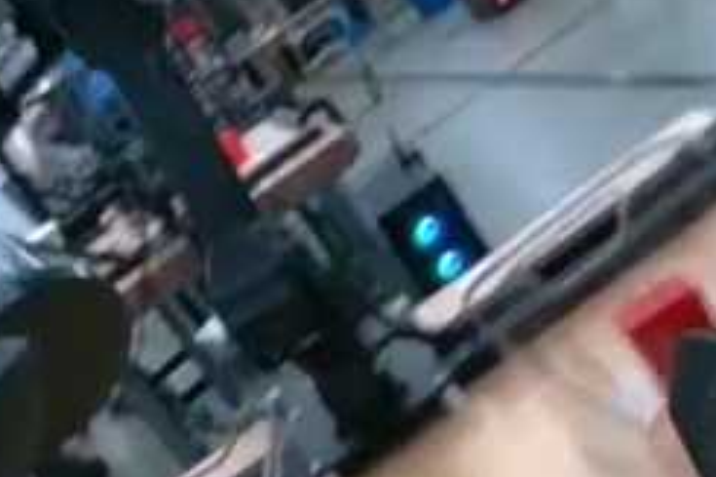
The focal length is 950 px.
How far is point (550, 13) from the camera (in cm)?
533.9
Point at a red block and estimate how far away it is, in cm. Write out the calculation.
Position in the image: (682, 308)
Edge pixels: (637, 351), (703, 302)
Size in pixels = sqrt((703 - 637)^2 + (351 - 302)^2) = 82 px
True size: about 4.4 cm
Depth = focal length * true size / size in pixels = 950 * 4.4 / 82 = 51.0 cm
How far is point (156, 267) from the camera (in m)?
1.971
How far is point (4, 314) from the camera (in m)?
0.195
